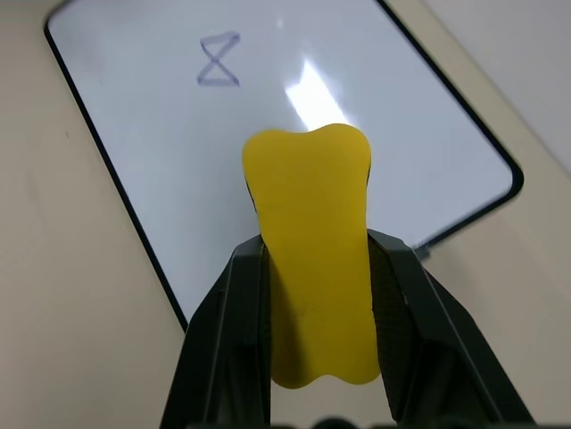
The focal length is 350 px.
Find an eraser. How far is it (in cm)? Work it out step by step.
Position in the image: (313, 260)
Edge pixels: (305, 132), (321, 375)
Size in the image = √((321 − 305)² + (375 − 132)²) = 244 px
True size ≈ 6.3 cm
Depth = focal length × true size ÷ size in the image = 350 × 6.3 ÷ 244 = 9.0 cm
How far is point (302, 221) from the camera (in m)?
0.091
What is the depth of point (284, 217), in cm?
9.2
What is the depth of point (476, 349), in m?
0.061
